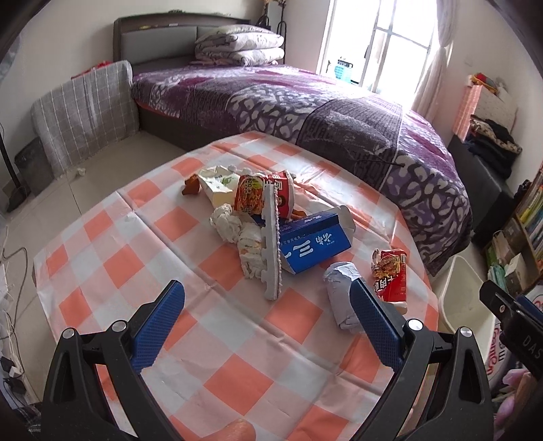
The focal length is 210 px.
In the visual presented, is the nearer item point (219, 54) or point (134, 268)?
point (134, 268)

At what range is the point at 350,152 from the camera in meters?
0.482

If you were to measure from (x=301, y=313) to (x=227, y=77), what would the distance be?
1.005m

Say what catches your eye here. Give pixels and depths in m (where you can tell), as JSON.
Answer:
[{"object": "red noodle cup", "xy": [258, 197], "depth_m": 0.298}, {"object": "blue carton", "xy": [316, 246], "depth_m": 0.274}, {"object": "grey paper wad", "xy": [341, 292], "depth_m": 0.230}, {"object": "grey checked cushion", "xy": [85, 112]}, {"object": "white foam strip", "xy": [272, 244], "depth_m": 0.249}, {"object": "orange-checked cloth", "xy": [231, 343], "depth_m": 0.207}]

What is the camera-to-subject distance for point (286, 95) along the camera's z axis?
1.977 ft

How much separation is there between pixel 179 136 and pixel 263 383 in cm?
102.6

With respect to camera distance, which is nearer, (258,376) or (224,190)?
(258,376)

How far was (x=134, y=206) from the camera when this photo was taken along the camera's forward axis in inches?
12.61

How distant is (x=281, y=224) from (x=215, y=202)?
105 mm

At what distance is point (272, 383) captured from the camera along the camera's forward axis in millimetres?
179

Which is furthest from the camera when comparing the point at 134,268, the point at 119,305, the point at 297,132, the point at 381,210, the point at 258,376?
the point at 297,132

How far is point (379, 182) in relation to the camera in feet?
1.530

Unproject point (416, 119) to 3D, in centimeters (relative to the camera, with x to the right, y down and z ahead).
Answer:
(95.7, -67.3, 95.6)

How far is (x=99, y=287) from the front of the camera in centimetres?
21.5

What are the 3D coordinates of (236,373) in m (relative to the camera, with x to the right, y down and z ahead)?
(-0.034, 0.162, 0.183)

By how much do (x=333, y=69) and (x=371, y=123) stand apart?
12.522 feet

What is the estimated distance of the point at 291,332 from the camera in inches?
8.82

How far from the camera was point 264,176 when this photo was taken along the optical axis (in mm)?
294
